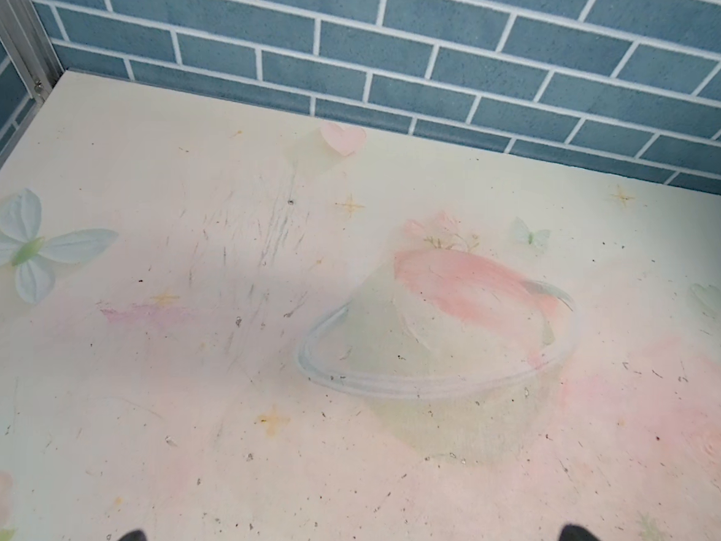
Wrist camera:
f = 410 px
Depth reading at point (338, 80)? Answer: From where the picture was taken, point (338, 80) is about 47.8 centimeters away.
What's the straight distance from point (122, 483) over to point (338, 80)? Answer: Between point (122, 483) and point (338, 80), the distance is 41.6 centimeters.
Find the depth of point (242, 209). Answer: Measured from the camera, point (242, 209) is 40.9 centimeters away.
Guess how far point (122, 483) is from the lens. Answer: Seen from the camera, point (122, 483) lies at a depth of 27.0 centimeters.
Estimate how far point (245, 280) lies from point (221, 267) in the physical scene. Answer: The straight-line distance between point (221, 267) and point (245, 280) is 2.5 centimeters.
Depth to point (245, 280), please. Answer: Measured from the camera, point (245, 280) is 36.8 centimeters away.
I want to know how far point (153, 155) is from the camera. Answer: The distance from the camera to point (153, 155) comes out to 42.9 centimeters.
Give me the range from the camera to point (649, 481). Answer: From the look of it, point (649, 481) is 33.1 centimeters from the camera.
